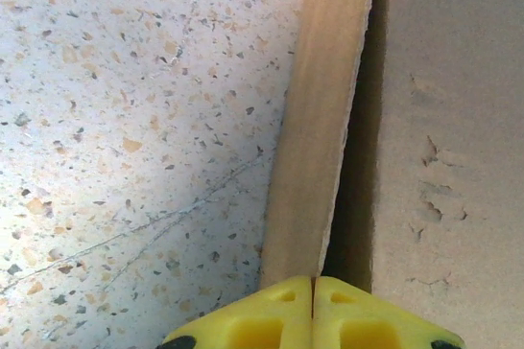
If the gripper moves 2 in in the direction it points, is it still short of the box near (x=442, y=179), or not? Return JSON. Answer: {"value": false}
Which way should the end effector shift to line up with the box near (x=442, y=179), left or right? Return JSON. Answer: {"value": "right"}
